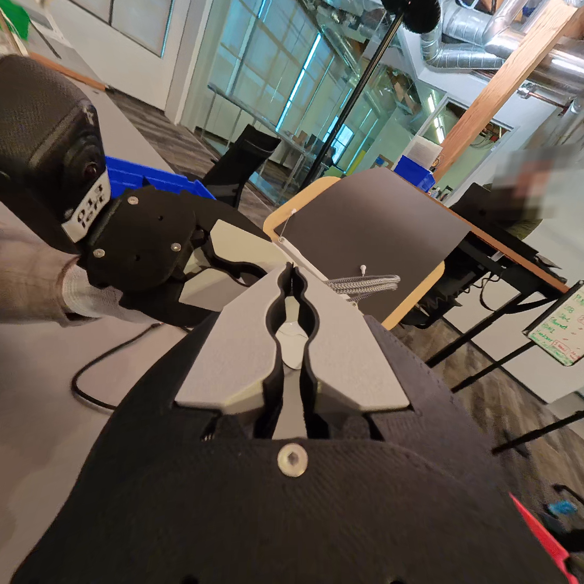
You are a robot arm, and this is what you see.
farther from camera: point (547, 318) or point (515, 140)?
point (515, 140)
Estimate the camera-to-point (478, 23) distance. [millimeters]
Its depth is about 2439 millimetres.
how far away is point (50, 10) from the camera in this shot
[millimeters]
I'd say 3009 millimetres.
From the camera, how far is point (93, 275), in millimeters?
Estimated at 143 millimetres.
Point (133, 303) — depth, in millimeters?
Roughly 147 millimetres from the viewpoint.
